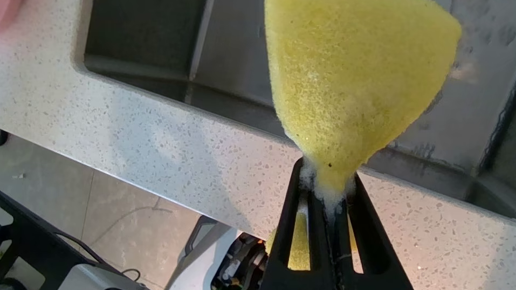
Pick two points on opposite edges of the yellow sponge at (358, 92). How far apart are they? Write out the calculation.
Real size: about 4.7 cm
Edge pixels: (273, 92), (436, 92)
Apparent size = 436 - 273 = 163 px
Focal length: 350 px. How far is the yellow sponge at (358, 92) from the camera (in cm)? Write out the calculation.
Depth = focal length * real size / apparent size = 350 * 4.7 / 163 = 10.1 cm
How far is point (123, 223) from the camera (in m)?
1.524
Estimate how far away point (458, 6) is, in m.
0.460
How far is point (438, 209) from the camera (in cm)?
30.5
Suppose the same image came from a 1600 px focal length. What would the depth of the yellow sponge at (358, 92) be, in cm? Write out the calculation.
Depth = focal length * real size / apparent size = 1600 * 4.7 / 163 = 46.1 cm
